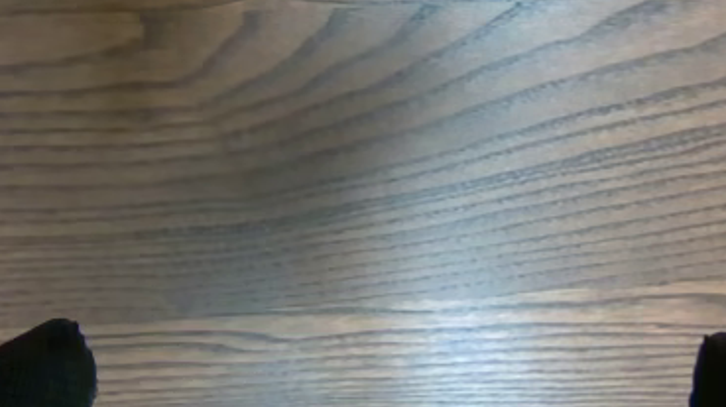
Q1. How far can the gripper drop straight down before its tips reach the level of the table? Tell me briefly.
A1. I'd estimate 14.8 centimeters.

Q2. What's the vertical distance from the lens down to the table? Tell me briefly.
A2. It's 22.9 centimeters up.

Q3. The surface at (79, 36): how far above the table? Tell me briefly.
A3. Its height is 0.0 centimeters.

